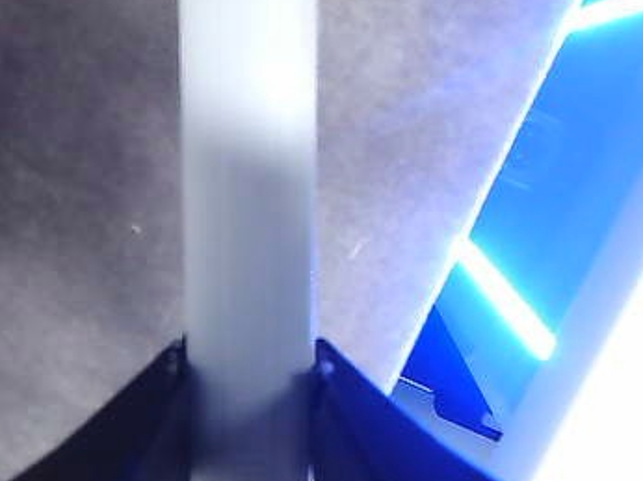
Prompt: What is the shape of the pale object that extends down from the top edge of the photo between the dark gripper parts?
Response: It is long and straight, like a bar or a tube.

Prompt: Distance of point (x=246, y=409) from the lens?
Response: 4.5 inches

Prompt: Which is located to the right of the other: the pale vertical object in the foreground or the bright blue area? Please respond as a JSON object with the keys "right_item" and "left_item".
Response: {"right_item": "bright blue area", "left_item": "pale vertical object"}

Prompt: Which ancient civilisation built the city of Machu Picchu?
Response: The Inca civilisation

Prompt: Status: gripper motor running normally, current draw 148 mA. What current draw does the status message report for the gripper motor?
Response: The reported current draw is 148 mA.

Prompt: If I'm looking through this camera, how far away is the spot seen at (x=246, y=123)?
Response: 4.1 inches

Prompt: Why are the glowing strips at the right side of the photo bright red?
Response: The glowing strips are not red; they are a bright white-blue.

